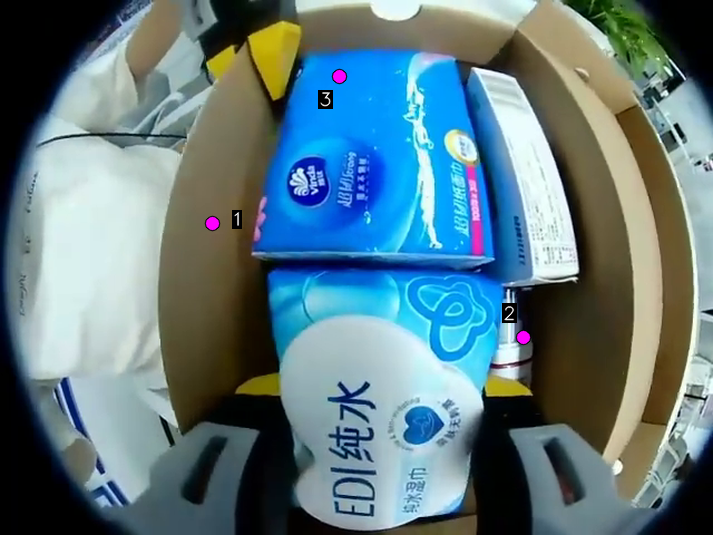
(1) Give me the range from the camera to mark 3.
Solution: 8.9 cm
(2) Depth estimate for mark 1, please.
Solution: 7.2 cm
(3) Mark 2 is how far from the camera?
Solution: 10.3 cm
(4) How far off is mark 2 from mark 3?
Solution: 16.7 cm
